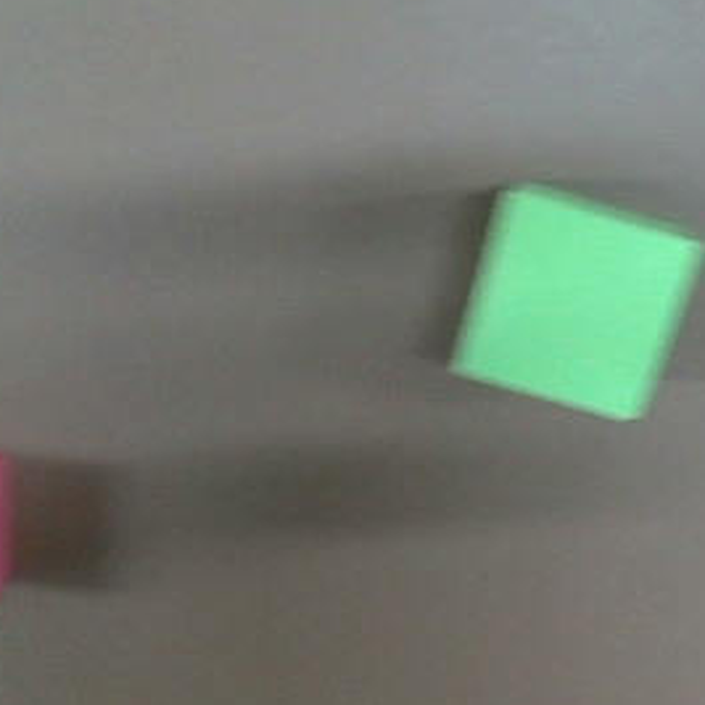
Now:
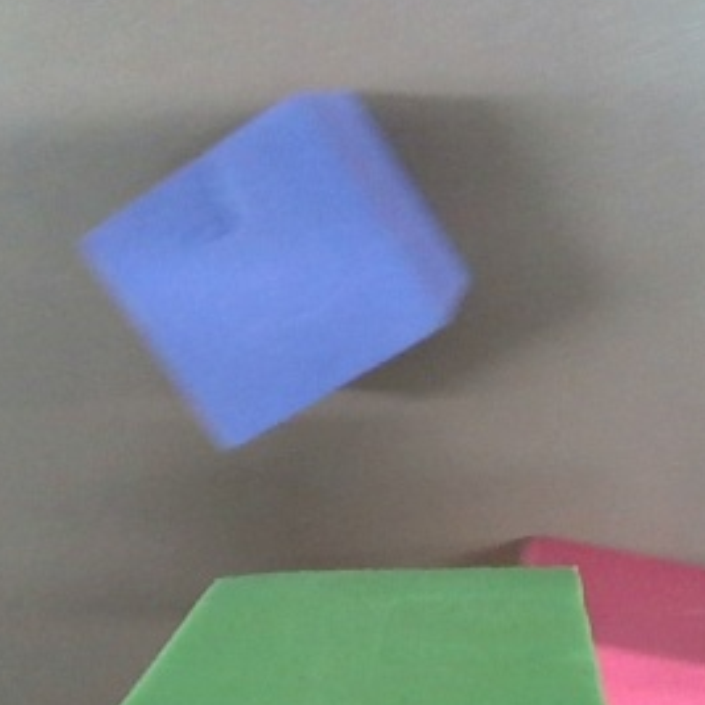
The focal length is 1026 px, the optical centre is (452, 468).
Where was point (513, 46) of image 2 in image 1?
out of view
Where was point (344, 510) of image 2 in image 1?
out of view
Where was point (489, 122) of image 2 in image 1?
out of view
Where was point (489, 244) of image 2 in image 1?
out of view
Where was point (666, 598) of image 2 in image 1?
out of view
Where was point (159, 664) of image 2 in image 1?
out of view
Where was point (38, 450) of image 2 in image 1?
out of view
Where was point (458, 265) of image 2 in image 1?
out of view
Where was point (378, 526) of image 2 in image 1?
out of view
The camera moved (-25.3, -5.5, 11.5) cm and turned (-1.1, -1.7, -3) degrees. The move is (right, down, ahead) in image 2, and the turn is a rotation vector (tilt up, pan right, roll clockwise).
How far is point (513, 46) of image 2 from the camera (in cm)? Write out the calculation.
Match in image 1: out of view, so can't triangulate
Estimated depth ≈ 26.0 cm
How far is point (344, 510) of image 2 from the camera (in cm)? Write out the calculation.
Match in image 1: out of view, so can't triangulate
Estimated depth ≈ 31.4 cm
